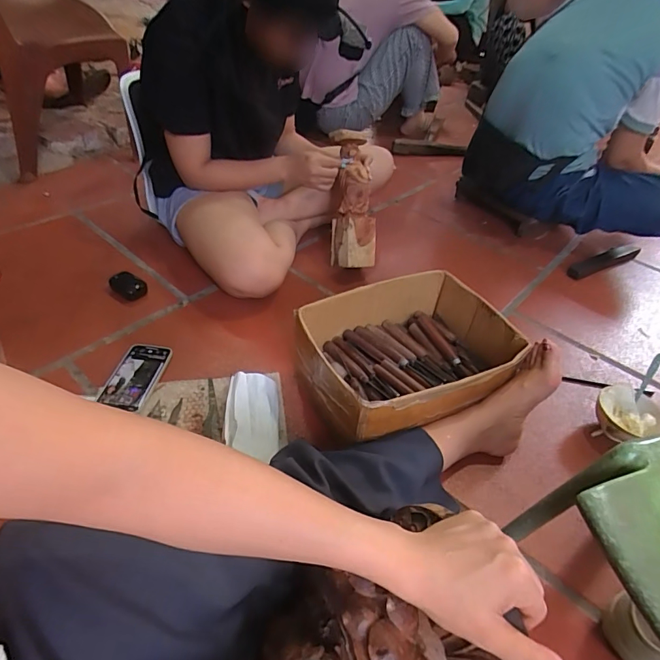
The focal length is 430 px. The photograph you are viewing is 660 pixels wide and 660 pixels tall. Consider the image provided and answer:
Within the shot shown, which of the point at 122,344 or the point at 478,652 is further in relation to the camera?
the point at 122,344

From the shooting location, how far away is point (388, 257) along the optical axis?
1123mm

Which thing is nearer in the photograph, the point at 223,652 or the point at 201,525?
the point at 201,525

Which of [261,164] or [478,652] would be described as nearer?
[478,652]

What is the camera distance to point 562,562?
58.5 cm

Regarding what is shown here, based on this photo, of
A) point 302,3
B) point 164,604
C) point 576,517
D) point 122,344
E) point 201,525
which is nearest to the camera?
point 201,525

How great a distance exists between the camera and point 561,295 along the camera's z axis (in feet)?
3.406

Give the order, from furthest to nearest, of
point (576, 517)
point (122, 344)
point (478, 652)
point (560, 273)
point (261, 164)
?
1. point (560, 273)
2. point (261, 164)
3. point (122, 344)
4. point (576, 517)
5. point (478, 652)

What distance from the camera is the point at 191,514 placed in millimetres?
278

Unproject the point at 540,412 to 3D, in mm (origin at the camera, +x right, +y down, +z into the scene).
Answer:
(378, 148, 775)

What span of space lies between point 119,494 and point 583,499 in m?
0.373

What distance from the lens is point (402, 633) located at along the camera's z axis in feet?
0.981

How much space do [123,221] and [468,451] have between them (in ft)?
3.171

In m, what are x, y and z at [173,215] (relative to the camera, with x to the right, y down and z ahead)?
(-0.365, -0.266, 1.008)

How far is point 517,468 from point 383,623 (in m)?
0.473

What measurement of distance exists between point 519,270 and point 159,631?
41.18 inches

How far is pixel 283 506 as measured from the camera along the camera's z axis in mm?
297

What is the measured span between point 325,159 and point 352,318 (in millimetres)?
390

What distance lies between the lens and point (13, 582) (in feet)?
1.055

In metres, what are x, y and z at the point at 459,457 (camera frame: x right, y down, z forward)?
(0.197, 0.194, 0.657)

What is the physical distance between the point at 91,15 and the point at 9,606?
132.3 centimetres

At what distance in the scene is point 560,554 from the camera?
591 millimetres

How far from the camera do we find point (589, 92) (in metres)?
0.989
